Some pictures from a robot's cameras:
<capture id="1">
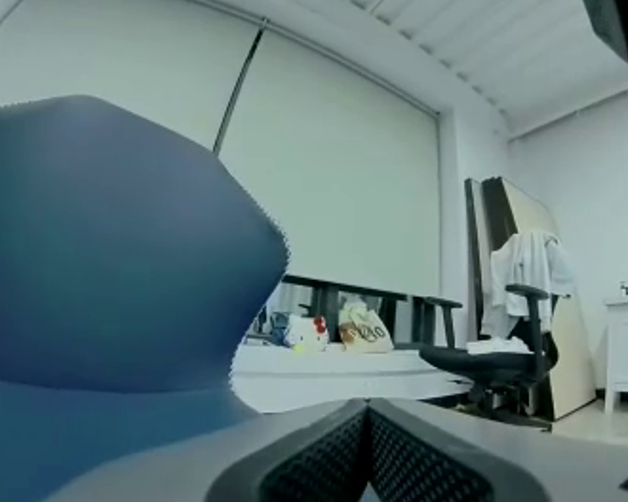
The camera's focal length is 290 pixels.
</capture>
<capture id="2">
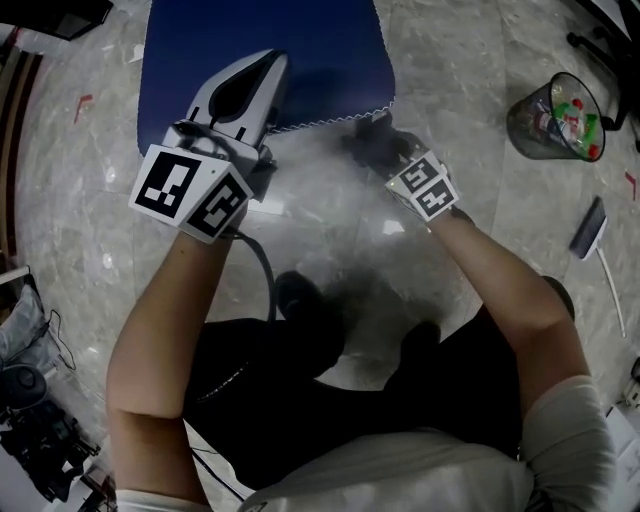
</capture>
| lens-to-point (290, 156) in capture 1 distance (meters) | 1.84 |
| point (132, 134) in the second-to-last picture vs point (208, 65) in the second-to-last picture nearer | point (132, 134) in the second-to-last picture |
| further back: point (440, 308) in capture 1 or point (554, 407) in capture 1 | point (440, 308) in capture 1 |
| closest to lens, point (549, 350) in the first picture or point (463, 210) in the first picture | point (549, 350) in the first picture |
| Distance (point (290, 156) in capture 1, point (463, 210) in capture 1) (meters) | 1.44 |
